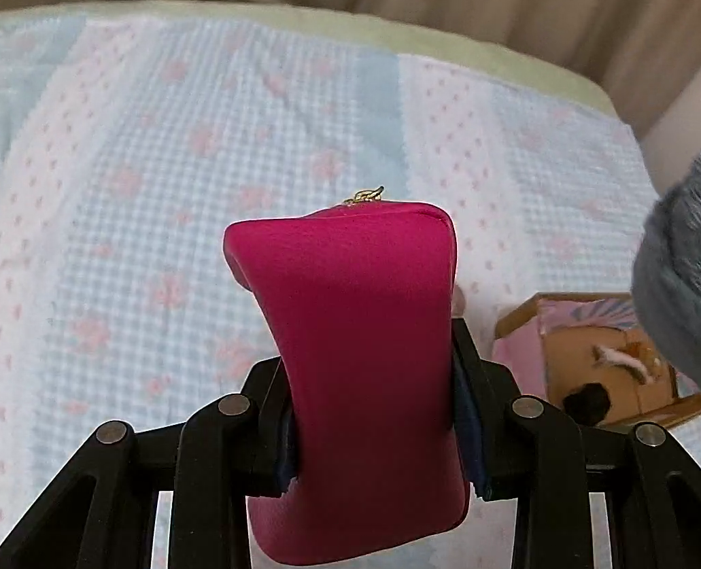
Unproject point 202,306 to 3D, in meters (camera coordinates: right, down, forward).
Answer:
(-0.150, 0.025, 0.406)

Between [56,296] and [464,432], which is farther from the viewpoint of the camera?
[56,296]

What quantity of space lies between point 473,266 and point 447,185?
0.121 metres

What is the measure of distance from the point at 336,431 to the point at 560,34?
3.122 feet

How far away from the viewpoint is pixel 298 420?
3.29 inches

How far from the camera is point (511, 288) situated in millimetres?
486

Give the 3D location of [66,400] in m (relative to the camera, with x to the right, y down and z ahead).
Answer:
(-0.280, 0.123, 0.333)

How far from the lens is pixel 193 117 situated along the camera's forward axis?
19.77 inches

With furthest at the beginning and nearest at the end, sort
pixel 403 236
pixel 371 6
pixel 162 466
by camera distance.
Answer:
pixel 371 6, pixel 403 236, pixel 162 466

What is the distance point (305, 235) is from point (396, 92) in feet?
1.946

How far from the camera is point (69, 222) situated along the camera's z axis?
407mm

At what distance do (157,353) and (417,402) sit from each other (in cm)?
35.7

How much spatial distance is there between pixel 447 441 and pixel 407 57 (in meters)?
0.704

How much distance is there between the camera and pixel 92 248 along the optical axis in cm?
40.2

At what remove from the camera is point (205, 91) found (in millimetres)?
524

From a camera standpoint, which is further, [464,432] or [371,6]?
[371,6]

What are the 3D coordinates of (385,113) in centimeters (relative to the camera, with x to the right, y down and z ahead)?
(4.9, -24.8, 57.1)

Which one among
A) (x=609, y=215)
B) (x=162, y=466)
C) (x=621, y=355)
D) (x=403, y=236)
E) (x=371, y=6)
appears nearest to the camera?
(x=162, y=466)

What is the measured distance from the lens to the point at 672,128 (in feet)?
2.434

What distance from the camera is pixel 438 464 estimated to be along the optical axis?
8.9 centimetres

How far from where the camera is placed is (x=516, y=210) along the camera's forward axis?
540mm

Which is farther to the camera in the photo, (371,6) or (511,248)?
(371,6)

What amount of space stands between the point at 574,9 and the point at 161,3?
829 mm
